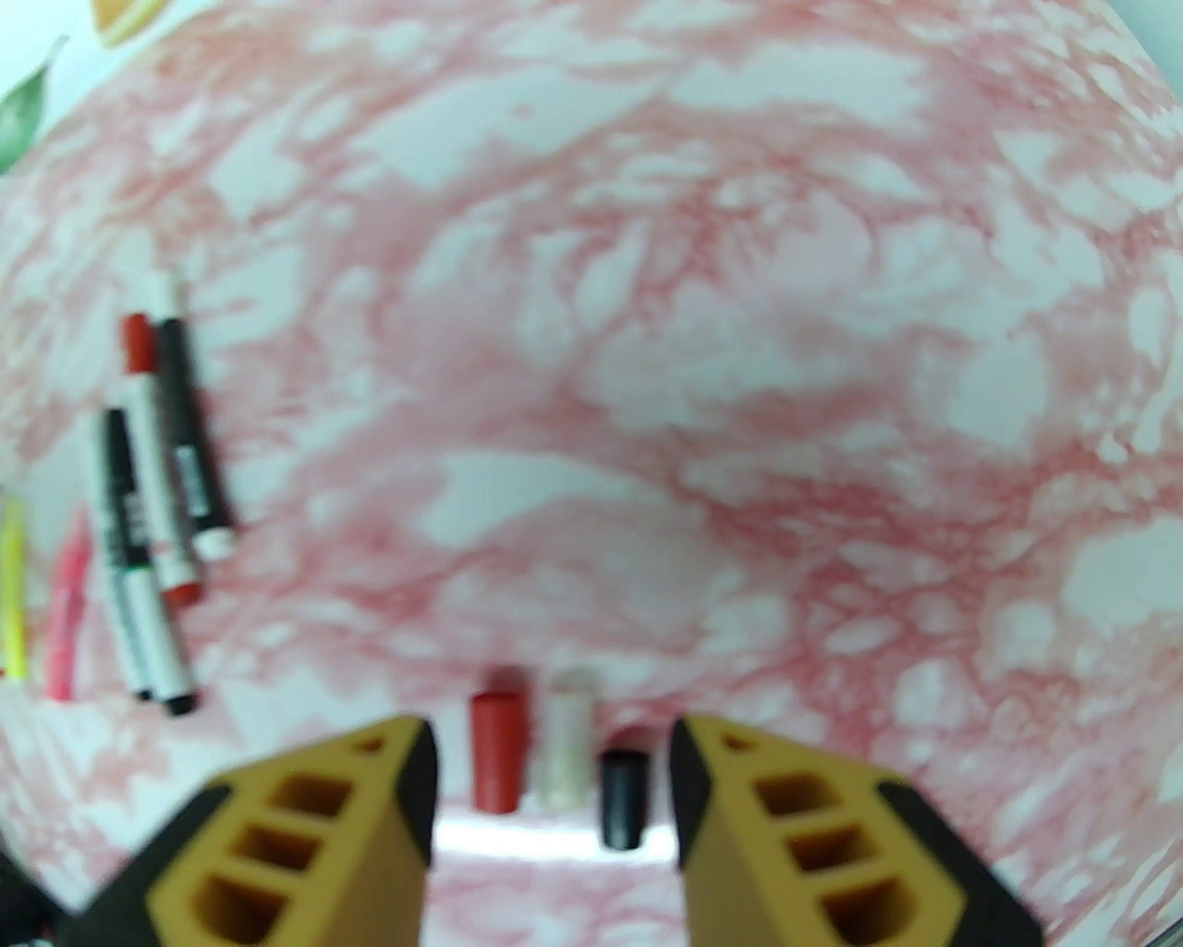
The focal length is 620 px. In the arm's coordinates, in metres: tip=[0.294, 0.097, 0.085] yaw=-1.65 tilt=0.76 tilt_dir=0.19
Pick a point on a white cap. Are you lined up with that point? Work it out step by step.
White cap: at (568, 711)
Where the gripper would land, going straight down: (635, 683)
Error right in the picture ≈ -0.018 m
Error up in the picture ≈ -0.008 m
Picture right, in the arm's axes = (cos(yaw), sin(yaw)) = (cos(-1.65), sin(-1.65)) = (-0.079, -0.997)
Picture up, in the arm's axes = (-sin(yaw), cos(yaw)) = (0.997, -0.079)
Move = error right × picture right + error up × picture up = -0.018 × (-0.079, -0.997) + (-0.008) × (0.997, -0.079) = (-0.007, 0.019) m
Target = tip + move = (0.294, 0.097) + (-0.007, 0.019) = (0.287, 0.116) m
Length of the move = √((-0.007)² + 0.019²) = 0.02025 m
Lined up (within 0.02 m)? 0.02025 ≥ 0.02, so no
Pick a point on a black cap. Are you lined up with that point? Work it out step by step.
Black cap: at (622, 768)
Where the gripper would land, going straight down: (635, 683)
Error right in the picture ≈ -0.002 m
Error up in the picture ≈ -0.024 m
Picture right, in the arm's axes = (cos(yaw), sin(yaw)) = (cos(-1.65), sin(-1.65)) = (-0.079, -0.997)
Picture up, in the arm's axes = (-sin(yaw), cos(yaw)) = (0.997, -0.079)
Move = error right × picture right + error up × picture up = -0.002 × (-0.079, -0.997) + (-0.024) × (0.997, -0.079) = (-0.024, 0.004) m
Target = tip + move = (0.294, 0.097) + (-0.024, 0.004) = (0.270, 0.101) m
Length of the move = √((-0.024)² + 0.004²) = 0.024 m
Lined up (within 0.02 m)? 0.024 ≥ 0.02, so no
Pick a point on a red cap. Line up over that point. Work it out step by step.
Red cap: at (499, 711)
Where the gripper would land, going straight down: (635, 683)
Error right in the picture ≈ -0.037 m
Error up in the picture ≈ -0.008 m
Picture right, in the arm's axes = (cos(yaw), sin(yaw)) = (cos(-1.65), sin(-1.65)) = (-0.079, -0.997)
Picture up, in the arm's axes = (-sin(yaw), cos(yaw)) = (0.997, -0.079)
Move = error right × picture right + error up × picture up = -0.037 × (-0.079, -0.997) + (-0.008) × (0.997, -0.079) = (-0.005, 0.038) m
Target = tip + move = (0.294, 0.097) + (-0.005, 0.038) = (0.289, 0.135) m
Length of the move = √((-0.005)² + 0.038²) = 0.038 m
Already lined up (within 0.02 m)? 0.038 ≥ 0.02, so no
